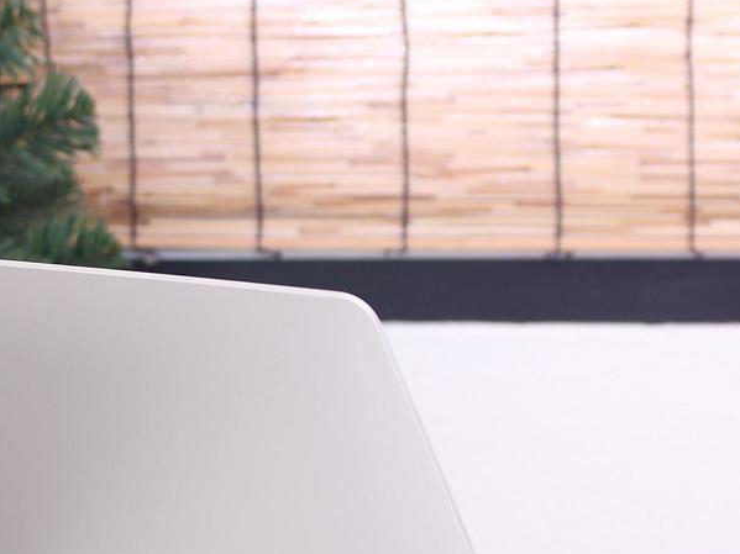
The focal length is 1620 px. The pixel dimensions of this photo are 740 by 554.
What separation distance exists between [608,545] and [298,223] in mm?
551

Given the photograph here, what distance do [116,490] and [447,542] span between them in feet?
0.59

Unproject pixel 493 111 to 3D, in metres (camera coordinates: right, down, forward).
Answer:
(0.15, -0.20, 1.96)

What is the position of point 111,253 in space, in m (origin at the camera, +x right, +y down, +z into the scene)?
(-0.26, -0.02, 1.66)

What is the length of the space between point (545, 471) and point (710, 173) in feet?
1.37

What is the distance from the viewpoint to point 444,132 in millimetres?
1971

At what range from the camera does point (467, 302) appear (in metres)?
1.98

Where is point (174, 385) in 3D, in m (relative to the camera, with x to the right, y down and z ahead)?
(-0.08, 0.05, 0.68)

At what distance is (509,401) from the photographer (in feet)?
6.44

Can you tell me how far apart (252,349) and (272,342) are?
1 centimetres

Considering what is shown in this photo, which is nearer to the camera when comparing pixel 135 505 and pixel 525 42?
pixel 135 505

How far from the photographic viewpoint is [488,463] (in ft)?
6.48

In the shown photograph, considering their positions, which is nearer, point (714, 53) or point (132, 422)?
point (132, 422)

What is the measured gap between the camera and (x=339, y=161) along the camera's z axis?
6.51 feet

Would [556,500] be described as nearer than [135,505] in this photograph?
No

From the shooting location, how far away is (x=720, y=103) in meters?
1.94

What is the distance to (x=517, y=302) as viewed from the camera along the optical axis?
1973 millimetres

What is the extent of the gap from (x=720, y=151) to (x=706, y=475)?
40 cm

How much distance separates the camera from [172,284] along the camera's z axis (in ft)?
2.13

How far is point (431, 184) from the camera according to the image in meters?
1.97

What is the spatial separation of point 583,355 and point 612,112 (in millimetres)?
296
